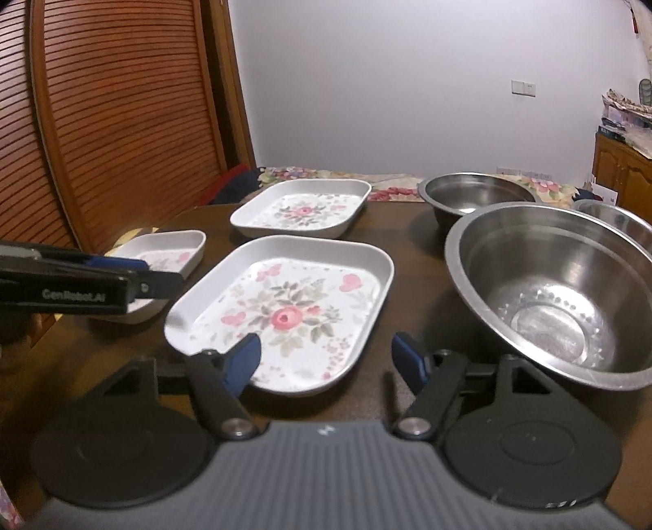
**What's the range from the camera to point (211, 344)?**
8.0 in, roughly.

**Estimate depth: point (370, 29).**
57.2 in from the camera.

**point (211, 48) vs point (128, 215), which is further away**
Point (211, 48), it's more distant.

**Checking: how far is point (360, 360) from my camera right now?**
I'd estimate 7.2 in.

